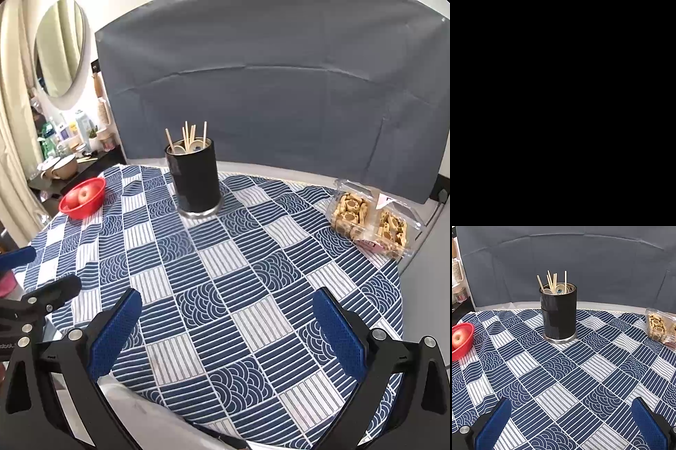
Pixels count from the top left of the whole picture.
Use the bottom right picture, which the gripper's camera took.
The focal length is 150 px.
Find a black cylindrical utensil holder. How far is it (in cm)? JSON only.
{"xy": [559, 312], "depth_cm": 39.1}
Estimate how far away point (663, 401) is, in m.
0.322
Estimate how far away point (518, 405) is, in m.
0.320
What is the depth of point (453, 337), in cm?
38.1
